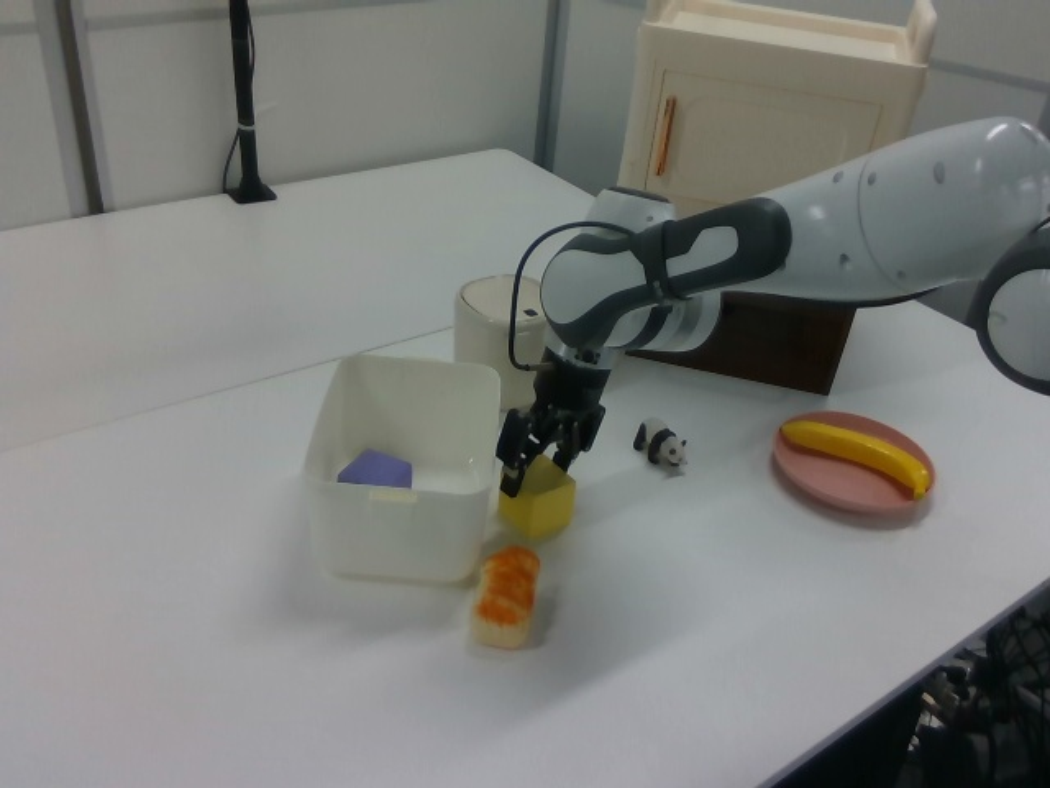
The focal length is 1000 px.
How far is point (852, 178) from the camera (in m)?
0.721
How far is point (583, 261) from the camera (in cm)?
86.0
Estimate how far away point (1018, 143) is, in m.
0.647
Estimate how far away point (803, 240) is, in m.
0.735
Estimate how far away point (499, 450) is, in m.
1.055
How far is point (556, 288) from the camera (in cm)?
87.4
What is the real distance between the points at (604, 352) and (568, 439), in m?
0.143
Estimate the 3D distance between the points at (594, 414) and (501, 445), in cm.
12.9
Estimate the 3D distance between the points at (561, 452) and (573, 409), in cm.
11.1
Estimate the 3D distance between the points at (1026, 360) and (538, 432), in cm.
54.7
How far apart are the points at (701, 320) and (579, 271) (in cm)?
13.6
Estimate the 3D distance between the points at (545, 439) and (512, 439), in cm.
4.1
